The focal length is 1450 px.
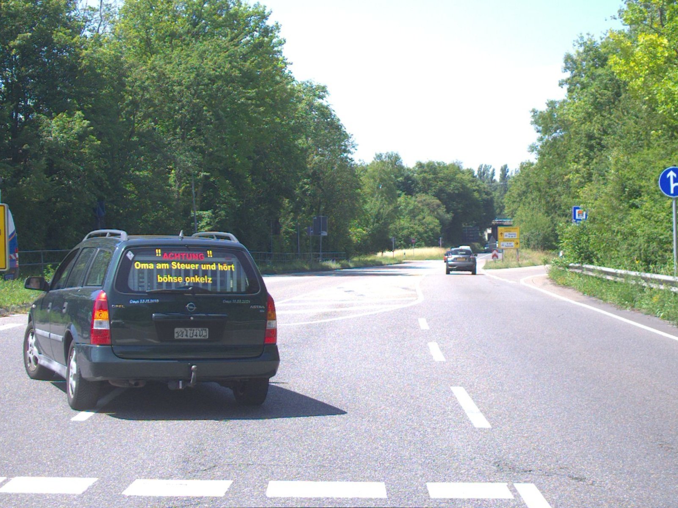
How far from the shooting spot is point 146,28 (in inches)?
2985

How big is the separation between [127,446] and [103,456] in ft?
0.95

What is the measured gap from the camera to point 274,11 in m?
77.1

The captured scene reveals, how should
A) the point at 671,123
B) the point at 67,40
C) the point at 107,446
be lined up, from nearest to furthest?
1. the point at 107,446
2. the point at 671,123
3. the point at 67,40

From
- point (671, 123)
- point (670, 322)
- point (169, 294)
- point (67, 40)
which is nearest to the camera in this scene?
point (169, 294)

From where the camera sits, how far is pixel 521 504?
8.15 meters

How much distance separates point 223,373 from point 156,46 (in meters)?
66.1

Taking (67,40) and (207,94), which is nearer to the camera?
(67,40)

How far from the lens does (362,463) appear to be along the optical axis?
31.3ft

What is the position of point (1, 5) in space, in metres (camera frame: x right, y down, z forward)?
(-12.97, -9.49, 55.52)

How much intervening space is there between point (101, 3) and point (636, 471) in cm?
6354

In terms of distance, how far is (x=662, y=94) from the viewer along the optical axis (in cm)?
4189

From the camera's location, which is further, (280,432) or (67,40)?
(67,40)

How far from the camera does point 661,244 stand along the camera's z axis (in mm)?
35907

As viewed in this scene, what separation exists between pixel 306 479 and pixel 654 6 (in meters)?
34.7

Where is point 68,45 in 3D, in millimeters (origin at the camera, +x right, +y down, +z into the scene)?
(-11542, -8864, 61770)

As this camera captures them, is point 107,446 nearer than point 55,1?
Yes

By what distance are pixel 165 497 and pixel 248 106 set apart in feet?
227

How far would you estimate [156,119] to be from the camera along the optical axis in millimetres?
71053

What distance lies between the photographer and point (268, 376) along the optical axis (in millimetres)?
11475

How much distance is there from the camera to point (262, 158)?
7736 centimetres

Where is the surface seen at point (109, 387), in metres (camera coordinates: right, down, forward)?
(-1.84, 1.07, 11.65)

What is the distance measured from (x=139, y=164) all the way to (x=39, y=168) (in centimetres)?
485
